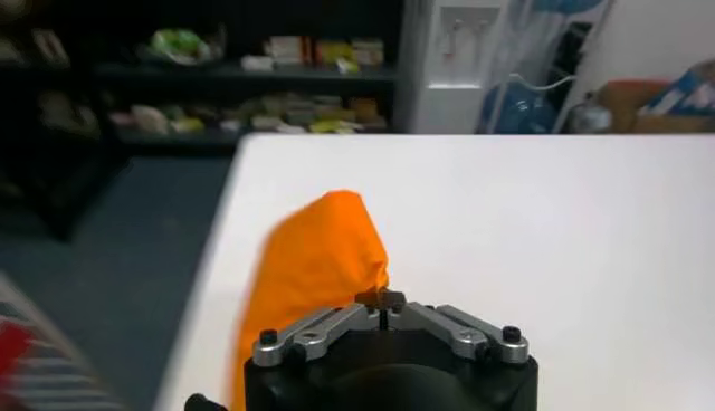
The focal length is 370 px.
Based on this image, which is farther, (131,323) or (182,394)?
(131,323)

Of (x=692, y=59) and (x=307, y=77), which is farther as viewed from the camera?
(x=692, y=59)

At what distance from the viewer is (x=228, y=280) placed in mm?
414

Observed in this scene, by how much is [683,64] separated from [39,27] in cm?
319.0

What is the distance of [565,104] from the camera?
5.735 ft

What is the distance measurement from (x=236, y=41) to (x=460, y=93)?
110.5 cm

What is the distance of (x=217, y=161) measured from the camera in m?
1.893

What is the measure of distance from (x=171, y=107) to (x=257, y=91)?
1.420 feet

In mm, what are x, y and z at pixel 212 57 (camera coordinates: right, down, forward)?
(-662, -676, 1629)

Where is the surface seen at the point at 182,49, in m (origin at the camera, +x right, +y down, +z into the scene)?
(-0.763, -0.681, 1.558)

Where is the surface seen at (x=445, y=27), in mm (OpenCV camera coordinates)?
(336, -724, 1456)

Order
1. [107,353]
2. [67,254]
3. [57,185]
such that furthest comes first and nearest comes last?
[57,185], [67,254], [107,353]

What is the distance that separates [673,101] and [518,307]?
217.5 cm

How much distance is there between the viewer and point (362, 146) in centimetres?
62.3

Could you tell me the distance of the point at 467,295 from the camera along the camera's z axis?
411 mm

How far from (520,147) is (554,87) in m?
1.433

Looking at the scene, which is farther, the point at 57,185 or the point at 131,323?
the point at 57,185

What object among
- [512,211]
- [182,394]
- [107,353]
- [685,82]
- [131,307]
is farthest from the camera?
[685,82]

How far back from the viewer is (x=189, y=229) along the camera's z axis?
5.060ft

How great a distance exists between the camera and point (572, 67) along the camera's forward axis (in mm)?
1743

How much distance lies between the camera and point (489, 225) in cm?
49.5

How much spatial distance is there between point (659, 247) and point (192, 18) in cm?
194.8

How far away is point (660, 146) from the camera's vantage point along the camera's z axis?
66.2 centimetres
